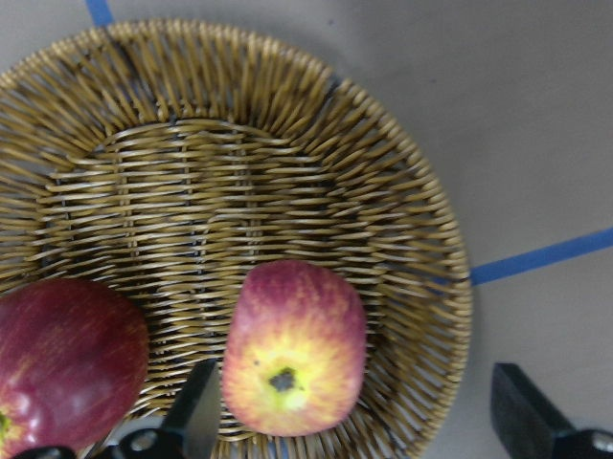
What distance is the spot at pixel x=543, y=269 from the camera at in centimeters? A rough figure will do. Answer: Depth: 24 centimeters.
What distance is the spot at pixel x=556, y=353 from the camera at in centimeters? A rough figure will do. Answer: Depth: 25 centimeters.
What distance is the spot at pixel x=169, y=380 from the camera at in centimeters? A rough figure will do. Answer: Depth: 25 centimeters.
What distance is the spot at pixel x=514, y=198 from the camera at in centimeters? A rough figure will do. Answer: Depth: 23 centimeters.
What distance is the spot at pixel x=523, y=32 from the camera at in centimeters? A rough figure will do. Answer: Depth: 21 centimeters.
